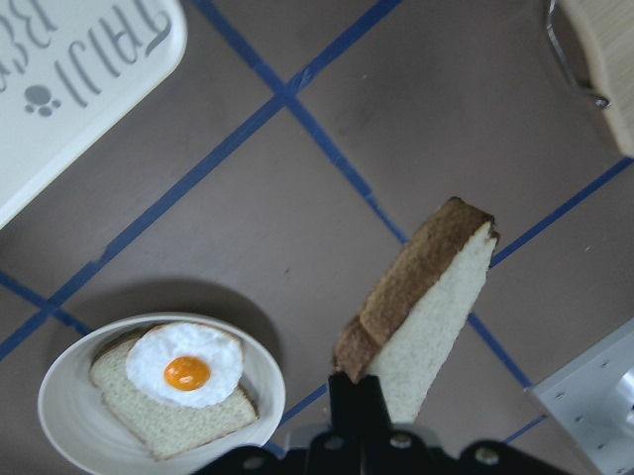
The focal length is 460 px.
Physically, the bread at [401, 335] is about 7.2 cm in length.
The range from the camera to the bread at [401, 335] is 15.6 cm.
